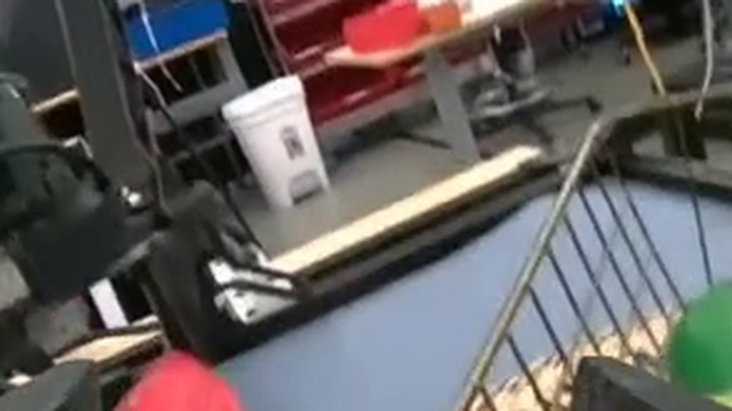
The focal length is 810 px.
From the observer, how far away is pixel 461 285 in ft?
1.905

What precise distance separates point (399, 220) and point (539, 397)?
1.108 feet

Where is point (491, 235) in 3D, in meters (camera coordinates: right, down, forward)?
(0.094, 0.024, 0.643)

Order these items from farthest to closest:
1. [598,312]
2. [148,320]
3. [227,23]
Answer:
[227,23]
[148,320]
[598,312]

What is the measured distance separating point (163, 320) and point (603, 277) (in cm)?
31.6

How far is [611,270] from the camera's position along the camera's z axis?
1.751 ft

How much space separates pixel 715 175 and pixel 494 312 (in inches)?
7.47

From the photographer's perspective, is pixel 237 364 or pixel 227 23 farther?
pixel 227 23

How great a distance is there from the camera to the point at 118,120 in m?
0.591

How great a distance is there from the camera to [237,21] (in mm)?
3929

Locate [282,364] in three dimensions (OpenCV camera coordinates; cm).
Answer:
(-5.9, 11.2, 55.9)

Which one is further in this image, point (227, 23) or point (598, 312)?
point (227, 23)

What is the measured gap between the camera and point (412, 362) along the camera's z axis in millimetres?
504

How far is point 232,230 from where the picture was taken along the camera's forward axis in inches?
24.79

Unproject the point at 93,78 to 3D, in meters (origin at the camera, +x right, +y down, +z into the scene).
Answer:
(-0.209, -0.097, 0.602)

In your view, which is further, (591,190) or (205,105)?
(205,105)

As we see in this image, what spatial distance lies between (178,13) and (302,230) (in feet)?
4.137

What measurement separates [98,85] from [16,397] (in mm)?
552

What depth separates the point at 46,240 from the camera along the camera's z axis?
1.363ft

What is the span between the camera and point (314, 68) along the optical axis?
3995 millimetres

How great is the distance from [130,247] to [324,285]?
8.01 inches

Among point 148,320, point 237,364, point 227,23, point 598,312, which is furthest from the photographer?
point 227,23

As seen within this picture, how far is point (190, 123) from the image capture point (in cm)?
387.1
